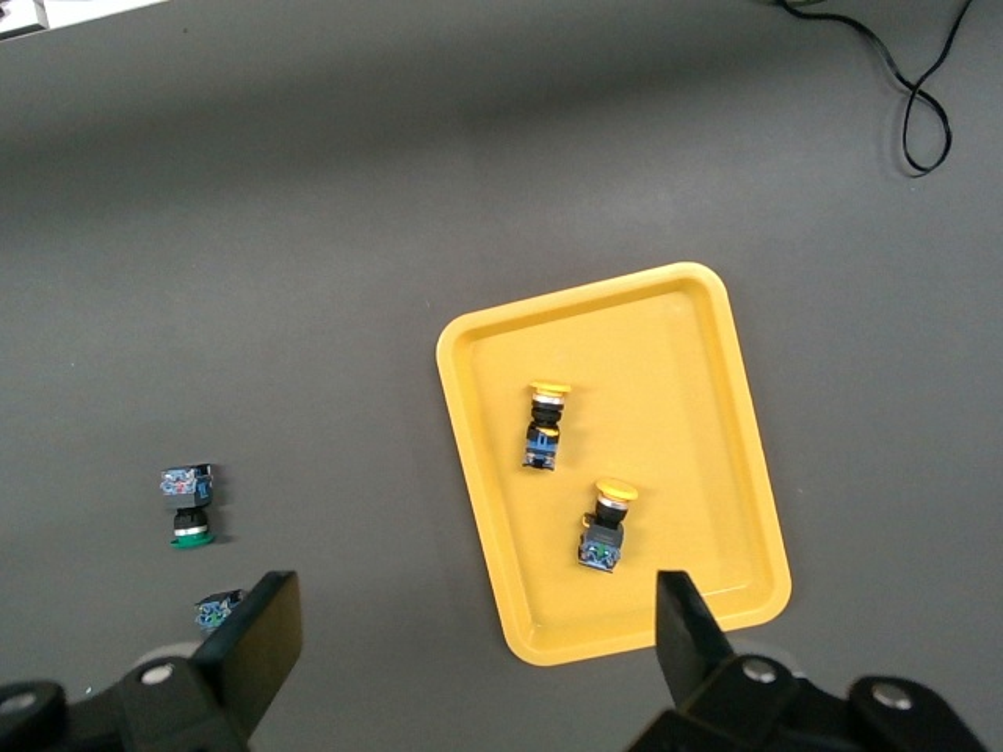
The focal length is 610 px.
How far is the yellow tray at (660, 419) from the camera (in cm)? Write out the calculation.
True span ≈ 26.4 cm
Edge pixels: (472, 501), (757, 434)
Span in the image = √((757 - 472)² + (501 - 434)²) = 293 px
Depth = focal length · true span / span in the image = 610 · 26.4 / 293 = 55.0 cm
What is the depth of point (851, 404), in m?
0.556
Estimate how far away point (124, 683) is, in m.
0.106
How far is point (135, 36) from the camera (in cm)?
60.1
